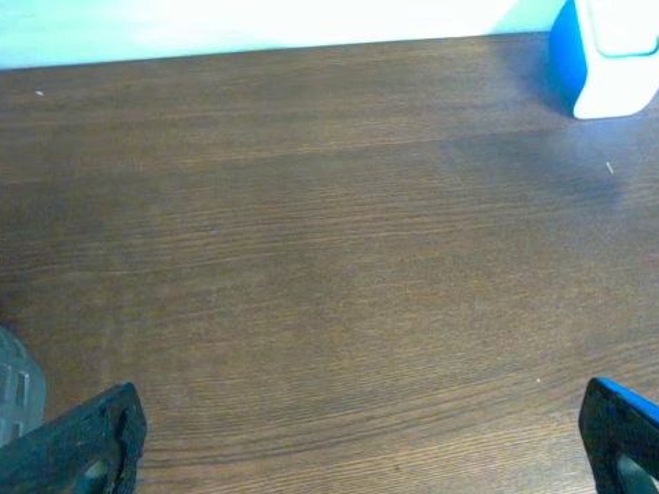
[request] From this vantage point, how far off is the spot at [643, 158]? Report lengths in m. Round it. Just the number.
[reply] 0.45
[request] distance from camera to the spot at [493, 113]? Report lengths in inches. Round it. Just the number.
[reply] 19
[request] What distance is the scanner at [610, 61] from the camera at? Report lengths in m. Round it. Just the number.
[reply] 0.42
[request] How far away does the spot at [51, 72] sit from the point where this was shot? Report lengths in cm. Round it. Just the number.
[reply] 50
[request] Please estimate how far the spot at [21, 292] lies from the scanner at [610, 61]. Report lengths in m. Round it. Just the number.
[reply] 0.58
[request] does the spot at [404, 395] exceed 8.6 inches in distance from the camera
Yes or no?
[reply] Yes.
